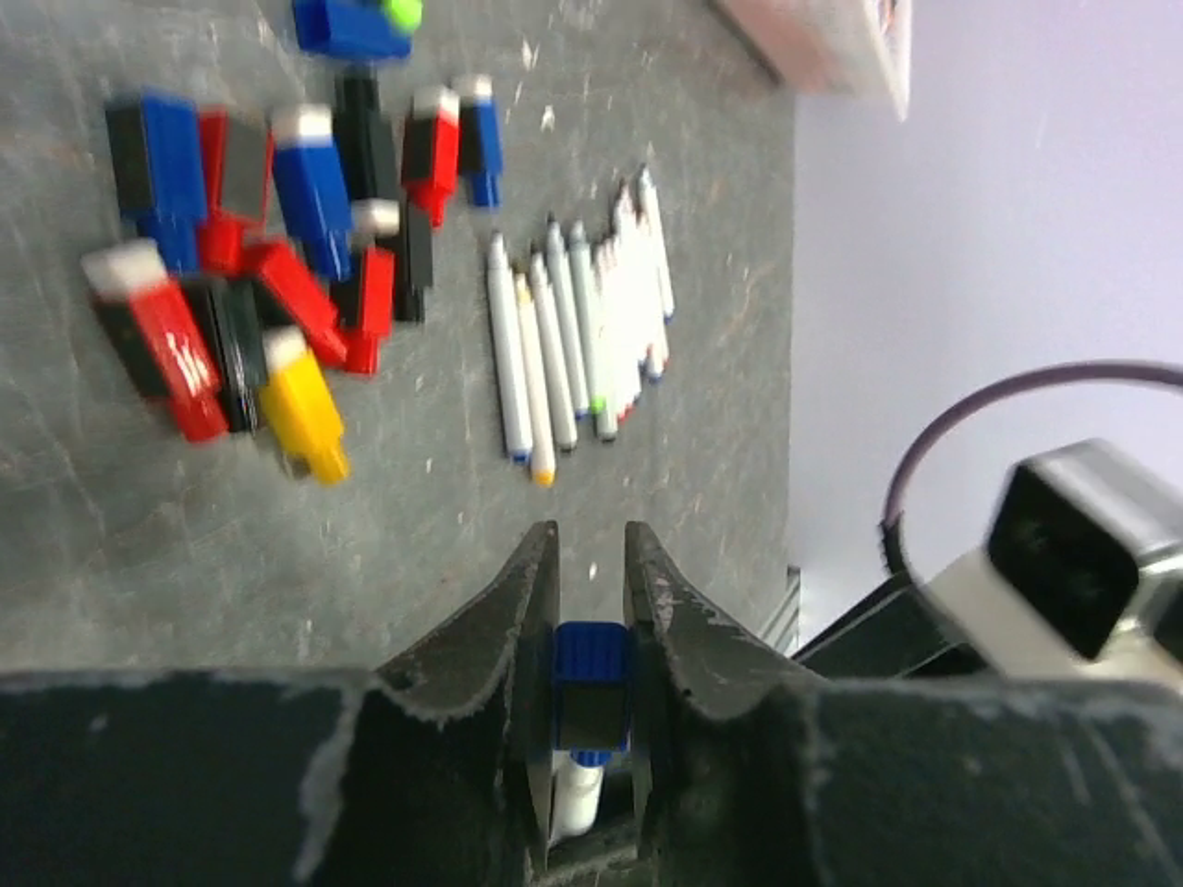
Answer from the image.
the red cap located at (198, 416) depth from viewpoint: 15.2 centimeters.
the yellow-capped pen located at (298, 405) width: 1.6 centimeters.
